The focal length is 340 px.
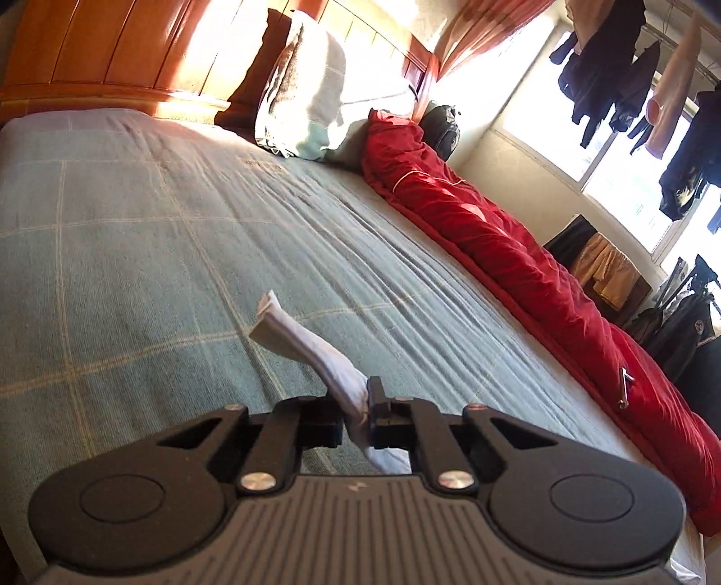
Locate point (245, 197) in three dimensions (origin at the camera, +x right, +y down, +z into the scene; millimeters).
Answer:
(-159, -153, 448)

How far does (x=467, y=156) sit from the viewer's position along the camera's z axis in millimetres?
2304

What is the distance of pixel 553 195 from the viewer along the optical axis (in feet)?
6.62

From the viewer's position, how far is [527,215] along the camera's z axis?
2142 mm

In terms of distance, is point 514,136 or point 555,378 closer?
point 555,378

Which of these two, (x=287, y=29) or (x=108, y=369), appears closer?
(x=108, y=369)

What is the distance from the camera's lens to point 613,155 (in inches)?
66.48

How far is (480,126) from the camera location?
2.10 meters

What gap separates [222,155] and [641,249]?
8.339ft

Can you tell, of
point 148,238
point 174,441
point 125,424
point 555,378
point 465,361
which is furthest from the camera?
point 555,378

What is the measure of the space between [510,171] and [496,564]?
2.61m

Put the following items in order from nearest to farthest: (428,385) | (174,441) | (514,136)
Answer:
(174,441)
(428,385)
(514,136)

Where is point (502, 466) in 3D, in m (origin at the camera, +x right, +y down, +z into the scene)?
(0.033, 0.037, 0.064)

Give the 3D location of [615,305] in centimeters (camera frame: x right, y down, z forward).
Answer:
(136.2, 0.7, 138.2)

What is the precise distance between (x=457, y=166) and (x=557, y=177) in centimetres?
76.5

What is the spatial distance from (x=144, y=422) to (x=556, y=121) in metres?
2.73

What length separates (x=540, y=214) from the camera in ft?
6.85

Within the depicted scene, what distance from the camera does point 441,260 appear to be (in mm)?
720

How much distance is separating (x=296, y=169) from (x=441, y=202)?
37.6 cm

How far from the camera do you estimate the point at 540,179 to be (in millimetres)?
2051

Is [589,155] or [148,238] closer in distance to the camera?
[148,238]

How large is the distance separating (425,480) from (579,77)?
215.1 cm

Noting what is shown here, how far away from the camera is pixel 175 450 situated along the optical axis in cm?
6.3
